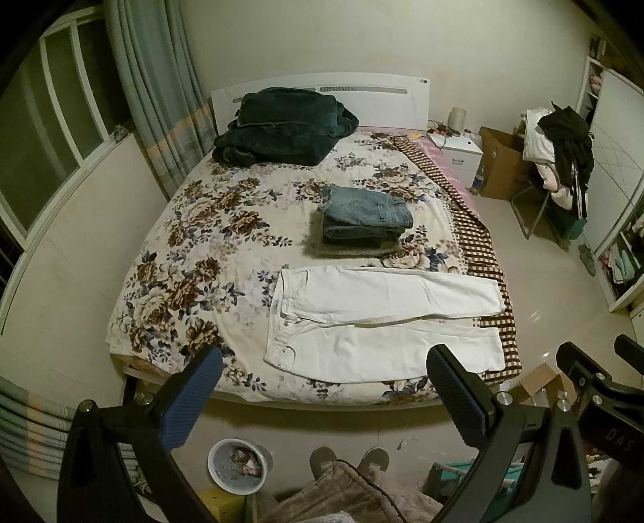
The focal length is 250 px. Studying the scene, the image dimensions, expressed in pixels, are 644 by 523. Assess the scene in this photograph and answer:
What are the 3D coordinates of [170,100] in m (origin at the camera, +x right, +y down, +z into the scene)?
(-1.028, -1.140, 1.082)

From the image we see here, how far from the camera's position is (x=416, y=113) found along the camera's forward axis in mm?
1564

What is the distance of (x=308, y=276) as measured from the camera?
82.1 centimetres

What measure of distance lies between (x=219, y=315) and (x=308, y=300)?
307 mm

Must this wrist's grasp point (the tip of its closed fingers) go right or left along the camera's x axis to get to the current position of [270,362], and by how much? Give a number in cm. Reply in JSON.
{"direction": "left", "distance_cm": 16.4}

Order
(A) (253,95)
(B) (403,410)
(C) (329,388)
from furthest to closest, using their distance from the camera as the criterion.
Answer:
(A) (253,95) → (B) (403,410) → (C) (329,388)

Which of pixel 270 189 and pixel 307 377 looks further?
pixel 270 189

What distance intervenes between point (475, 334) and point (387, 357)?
31.6 cm

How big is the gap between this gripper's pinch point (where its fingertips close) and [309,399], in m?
0.625

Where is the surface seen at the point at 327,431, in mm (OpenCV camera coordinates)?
(7, 692, 903)

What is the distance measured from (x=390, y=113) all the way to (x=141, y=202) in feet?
6.152

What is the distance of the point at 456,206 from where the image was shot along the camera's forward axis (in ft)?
3.284

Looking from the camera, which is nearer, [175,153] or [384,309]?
[384,309]

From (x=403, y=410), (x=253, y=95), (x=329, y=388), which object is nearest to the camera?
(x=329, y=388)

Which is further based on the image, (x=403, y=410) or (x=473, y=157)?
(x=473, y=157)

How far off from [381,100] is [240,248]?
1555 millimetres

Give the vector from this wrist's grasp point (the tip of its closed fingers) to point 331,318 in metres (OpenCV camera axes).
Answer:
(0.019, 0.108, 0.609)

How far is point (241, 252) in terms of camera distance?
2.989 feet

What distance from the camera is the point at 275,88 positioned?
4.525ft

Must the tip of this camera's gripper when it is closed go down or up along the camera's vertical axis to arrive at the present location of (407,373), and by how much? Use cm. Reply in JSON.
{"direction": "down", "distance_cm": 26.4}

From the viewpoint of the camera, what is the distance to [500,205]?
1.794 meters

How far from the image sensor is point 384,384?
0.649 meters

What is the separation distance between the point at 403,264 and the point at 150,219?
1.481 m

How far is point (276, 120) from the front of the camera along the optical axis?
1.307 metres

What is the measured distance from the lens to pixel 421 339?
2.287ft

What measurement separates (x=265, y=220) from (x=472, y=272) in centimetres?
85.4

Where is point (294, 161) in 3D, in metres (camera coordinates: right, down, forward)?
(-0.178, -0.633, 1.295)
